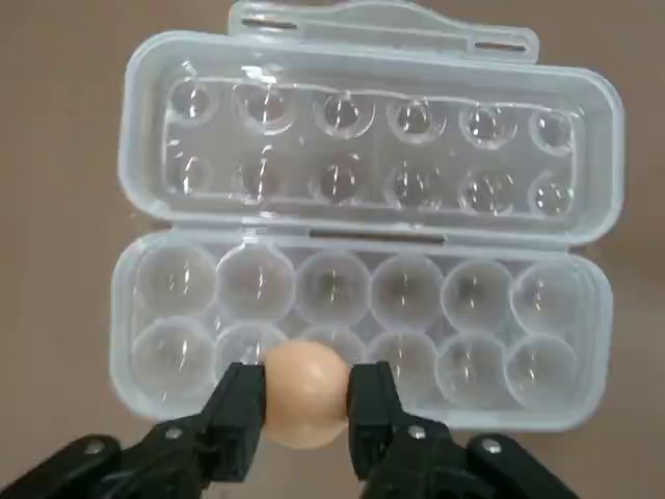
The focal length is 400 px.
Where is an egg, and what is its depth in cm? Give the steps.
Location: (306, 373)
Opposite edges: (307, 341), (307, 448)
Size in the image = 448 − 341 = 107 px
Physical size ≈ 3.5 cm
Distance = focal length × physical size ÷ size in the image = 400 × 3.5 ÷ 107 = 13.1 cm
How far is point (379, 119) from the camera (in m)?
0.253
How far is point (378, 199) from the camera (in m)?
0.253
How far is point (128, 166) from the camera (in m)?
0.224
